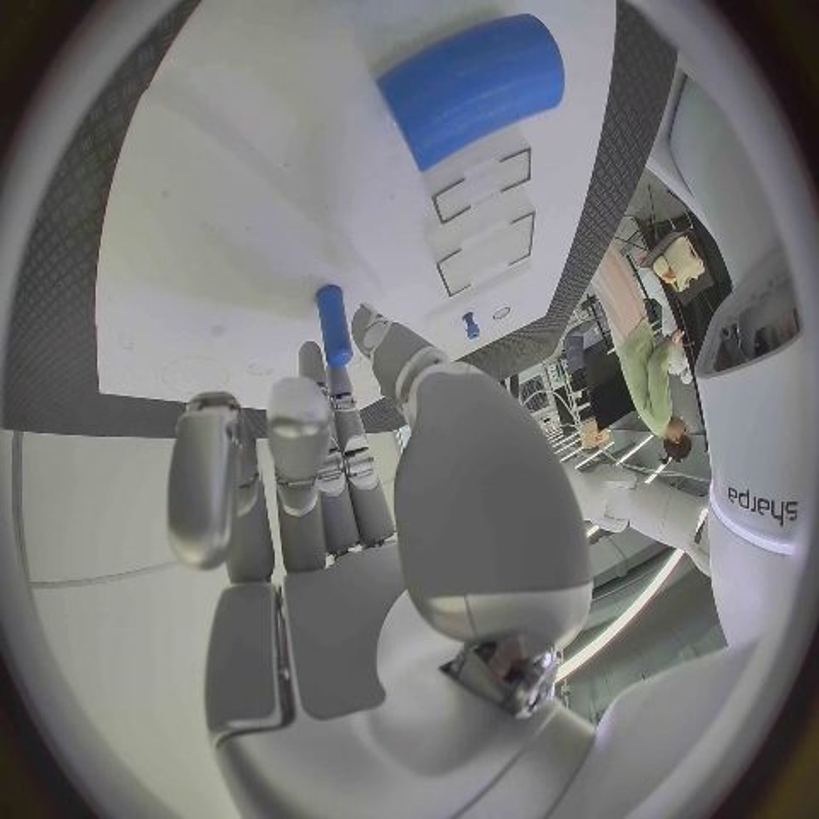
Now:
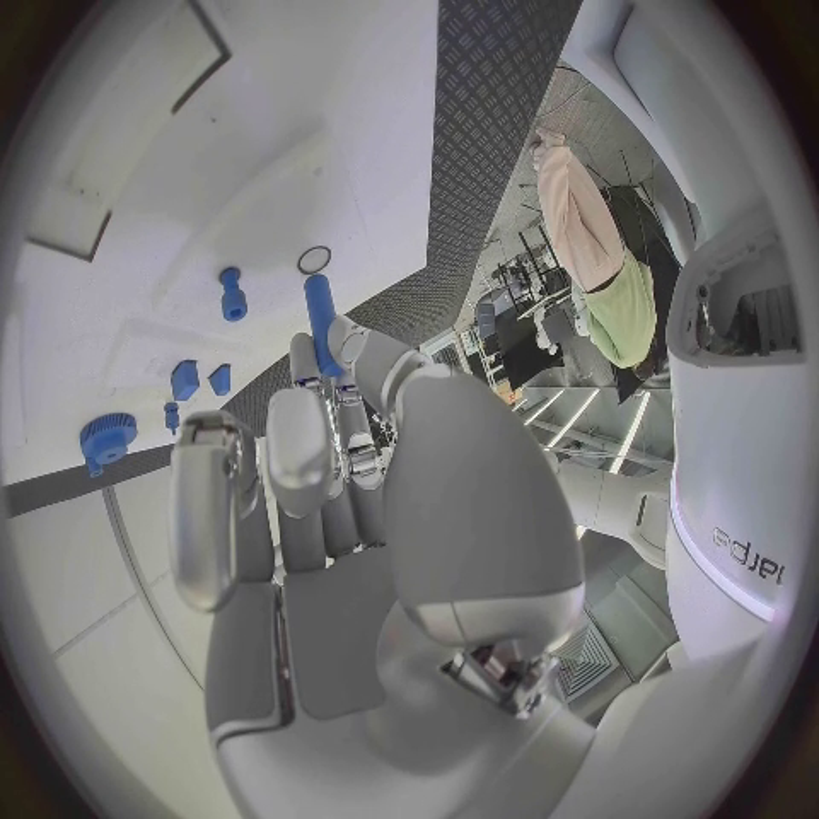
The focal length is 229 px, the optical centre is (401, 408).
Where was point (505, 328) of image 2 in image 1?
[594, 362]
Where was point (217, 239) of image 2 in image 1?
[468, 273]
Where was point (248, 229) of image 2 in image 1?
[482, 272]
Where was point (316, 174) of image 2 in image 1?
[520, 251]
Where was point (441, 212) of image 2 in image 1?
[567, 270]
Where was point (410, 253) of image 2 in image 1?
[544, 295]
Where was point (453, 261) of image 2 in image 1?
[566, 301]
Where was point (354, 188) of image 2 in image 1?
[532, 259]
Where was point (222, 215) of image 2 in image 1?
[478, 262]
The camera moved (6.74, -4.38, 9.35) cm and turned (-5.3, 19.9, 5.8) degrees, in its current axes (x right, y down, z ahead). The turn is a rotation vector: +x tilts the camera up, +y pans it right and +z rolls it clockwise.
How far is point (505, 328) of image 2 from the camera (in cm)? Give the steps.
Match in image 1: (594, 362)
Lens distortion: too large to triangulate
Depth ≈ 223.9 cm
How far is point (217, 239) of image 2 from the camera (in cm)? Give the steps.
Match in image 1: (468, 273)
Lens distortion: too large to triangulate
Depth ≈ 7.2 cm
